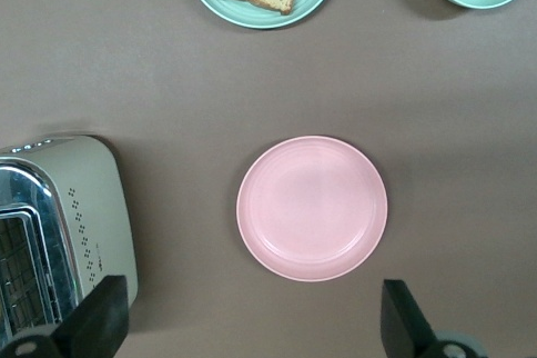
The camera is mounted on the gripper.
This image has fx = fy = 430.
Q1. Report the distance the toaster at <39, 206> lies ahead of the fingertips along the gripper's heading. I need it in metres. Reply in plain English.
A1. The approach-axis offset between the TCP and the toaster at <39, 206> is 0.238 metres.

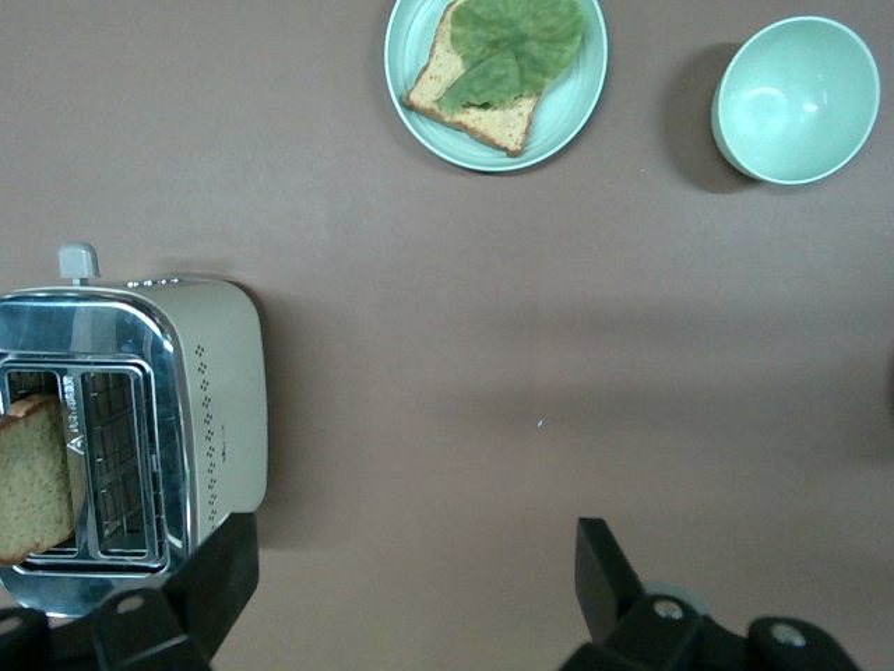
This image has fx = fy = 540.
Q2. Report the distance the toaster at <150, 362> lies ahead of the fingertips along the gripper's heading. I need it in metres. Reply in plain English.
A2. The approach-axis offset between the TCP and the toaster at <150, 362> is 0.213 metres.

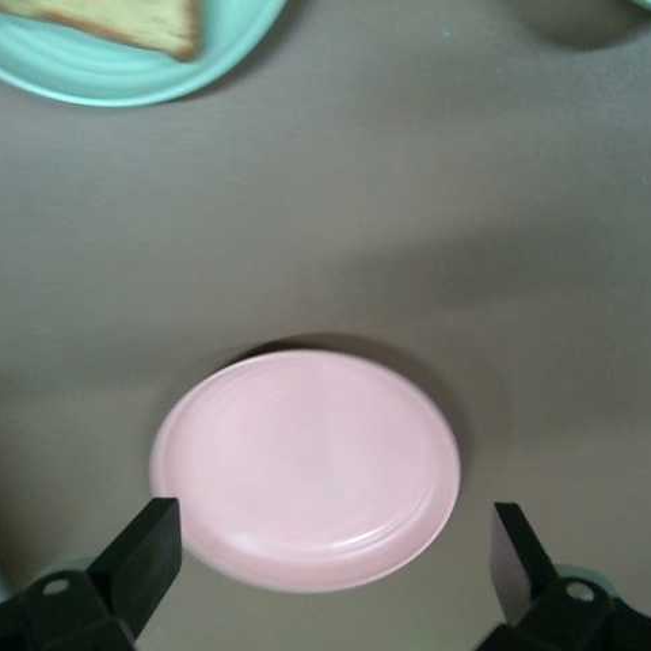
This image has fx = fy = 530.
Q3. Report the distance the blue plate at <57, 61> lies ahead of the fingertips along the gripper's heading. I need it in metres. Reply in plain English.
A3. The approach-axis offset between the TCP and the blue plate at <57, 61> is 0.100 metres.

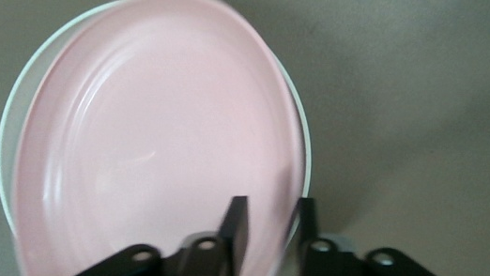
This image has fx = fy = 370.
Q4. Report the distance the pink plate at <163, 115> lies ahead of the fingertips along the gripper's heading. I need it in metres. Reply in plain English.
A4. The approach-axis offset between the TCP and the pink plate at <163, 115> is 0.049 metres.

